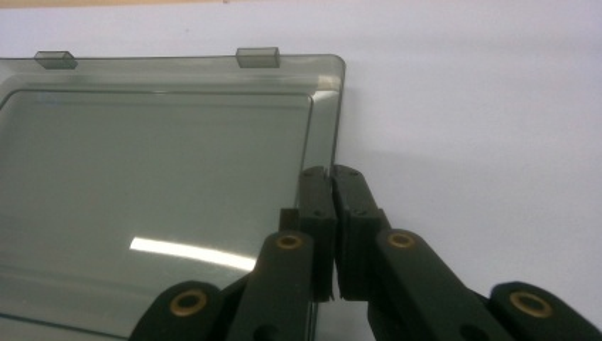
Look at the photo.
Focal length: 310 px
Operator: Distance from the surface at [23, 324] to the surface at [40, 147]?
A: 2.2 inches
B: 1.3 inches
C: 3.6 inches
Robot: C
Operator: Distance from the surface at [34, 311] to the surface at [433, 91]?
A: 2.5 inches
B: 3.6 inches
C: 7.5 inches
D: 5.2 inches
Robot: C
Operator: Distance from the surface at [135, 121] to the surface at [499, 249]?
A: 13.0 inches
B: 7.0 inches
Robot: B
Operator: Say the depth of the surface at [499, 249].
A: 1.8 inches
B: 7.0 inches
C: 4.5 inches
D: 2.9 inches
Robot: C
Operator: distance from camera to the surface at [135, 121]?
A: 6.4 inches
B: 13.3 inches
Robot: A
